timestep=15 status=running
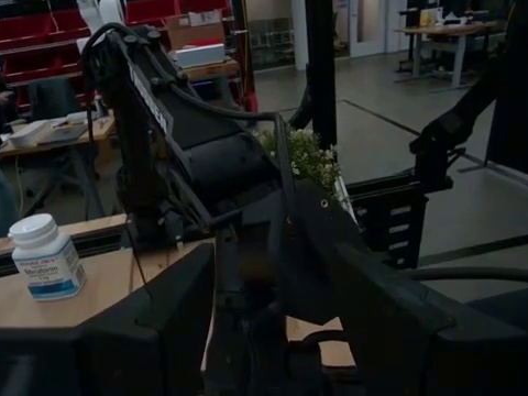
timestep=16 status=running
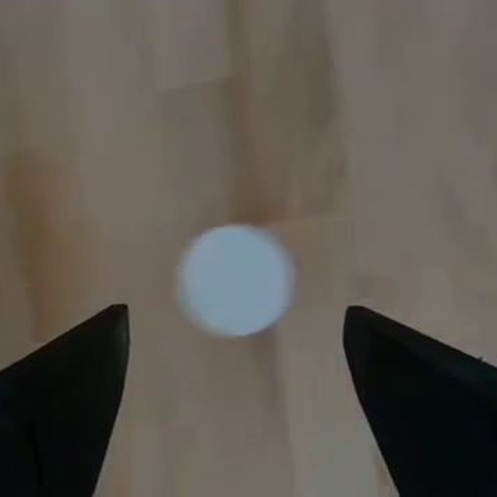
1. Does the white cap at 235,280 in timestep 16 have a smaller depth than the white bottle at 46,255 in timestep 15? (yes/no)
Yes.
